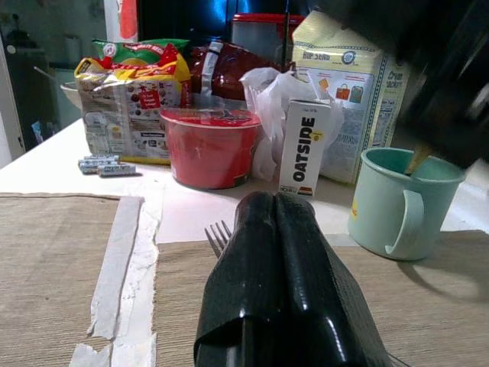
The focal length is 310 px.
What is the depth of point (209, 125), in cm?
34.6
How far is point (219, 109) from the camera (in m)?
0.436
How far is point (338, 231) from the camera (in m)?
0.317
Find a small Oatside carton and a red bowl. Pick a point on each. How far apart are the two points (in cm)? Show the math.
Small Oatside carton: pixel (306, 147), depth ≈ 36.0 cm
Red bowl: pixel (211, 144), depth ≈ 35.8 cm
Gap across the image ≈ 11.0 cm
Depth gap = 36.0 - 35.8 = 0.2 cm
Distance = √(gap across the image² + depth gap²) = √(11.0² + 0.2²) = 11.0 cm
